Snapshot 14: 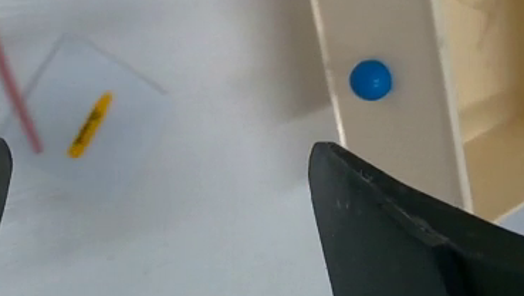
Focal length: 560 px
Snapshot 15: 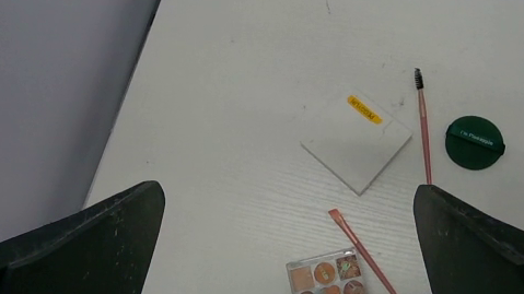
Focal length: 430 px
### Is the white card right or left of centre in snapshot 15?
right

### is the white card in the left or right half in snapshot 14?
left

